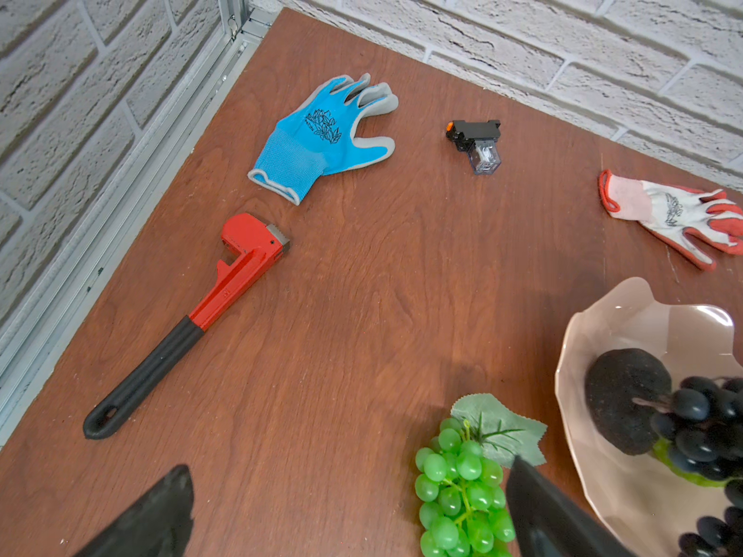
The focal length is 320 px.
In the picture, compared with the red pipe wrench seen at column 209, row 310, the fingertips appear lower.
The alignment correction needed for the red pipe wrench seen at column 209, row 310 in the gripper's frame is 0.132 m to the left and 0.059 m down.
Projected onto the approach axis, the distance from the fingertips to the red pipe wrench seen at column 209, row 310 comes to 0.192 m.
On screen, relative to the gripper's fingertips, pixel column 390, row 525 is lower.
